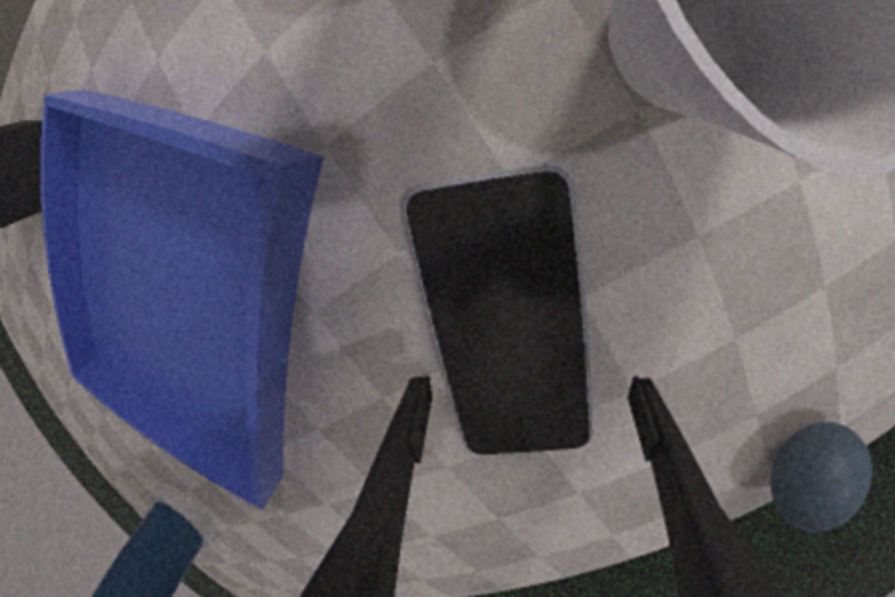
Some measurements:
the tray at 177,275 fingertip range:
0.213 m.
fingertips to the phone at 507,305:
0.040 m.
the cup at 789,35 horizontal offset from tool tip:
0.087 m right.
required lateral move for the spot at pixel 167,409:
Left.
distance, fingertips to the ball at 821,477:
0.166 m.
